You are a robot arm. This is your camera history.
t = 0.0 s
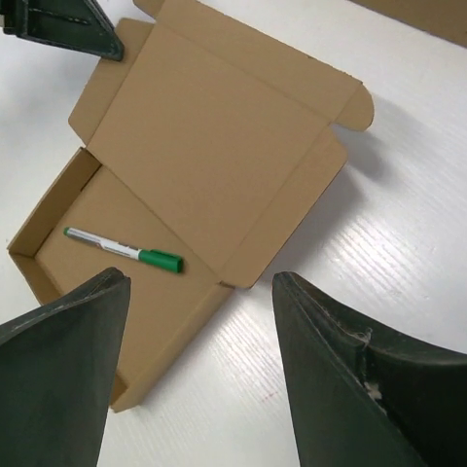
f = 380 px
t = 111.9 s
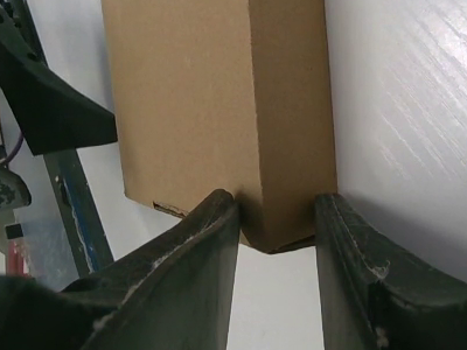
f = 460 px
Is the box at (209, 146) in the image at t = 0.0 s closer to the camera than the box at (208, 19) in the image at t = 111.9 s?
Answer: nope
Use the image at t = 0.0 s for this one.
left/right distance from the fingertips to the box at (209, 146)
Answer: right by 4 mm
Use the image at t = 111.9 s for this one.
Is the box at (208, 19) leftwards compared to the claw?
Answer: yep
